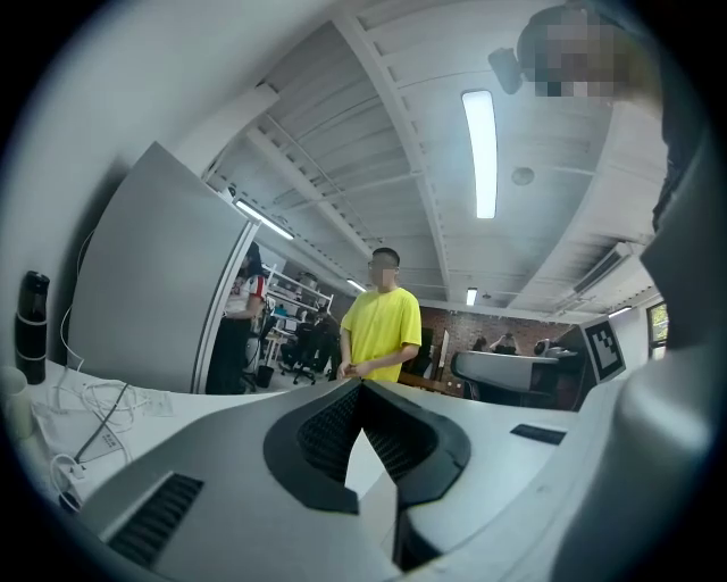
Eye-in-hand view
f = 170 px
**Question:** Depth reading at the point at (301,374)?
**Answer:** 2.91 m

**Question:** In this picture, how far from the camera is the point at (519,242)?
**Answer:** 1.96 m

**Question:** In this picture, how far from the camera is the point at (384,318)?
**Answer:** 1.04 m

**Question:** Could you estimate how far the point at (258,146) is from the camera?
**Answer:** 1.43 m

